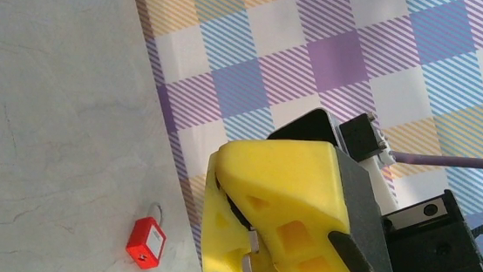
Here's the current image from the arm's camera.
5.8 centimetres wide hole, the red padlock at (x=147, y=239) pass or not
Yep.

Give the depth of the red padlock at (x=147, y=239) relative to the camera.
37.4 centimetres.

